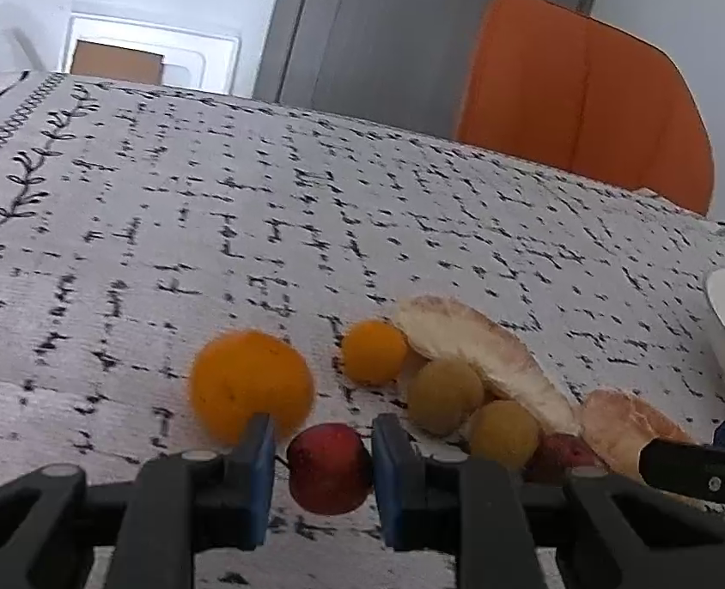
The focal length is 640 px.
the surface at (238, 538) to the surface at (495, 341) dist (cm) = 17.9
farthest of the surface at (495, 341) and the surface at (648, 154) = surface at (648, 154)
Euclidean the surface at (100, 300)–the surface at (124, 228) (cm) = 6.6
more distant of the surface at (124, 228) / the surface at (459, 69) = surface at (459, 69)
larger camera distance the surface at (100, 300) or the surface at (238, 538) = surface at (100, 300)
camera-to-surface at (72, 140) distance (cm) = 34.7
